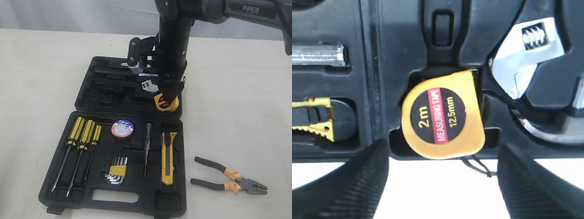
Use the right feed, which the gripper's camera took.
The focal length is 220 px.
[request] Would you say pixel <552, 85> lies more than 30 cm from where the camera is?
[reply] No
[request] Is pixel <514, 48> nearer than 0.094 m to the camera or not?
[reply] No
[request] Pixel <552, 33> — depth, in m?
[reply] 0.158 m
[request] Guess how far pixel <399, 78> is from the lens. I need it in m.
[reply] 0.158 m
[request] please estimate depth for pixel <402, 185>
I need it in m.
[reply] 0.230 m
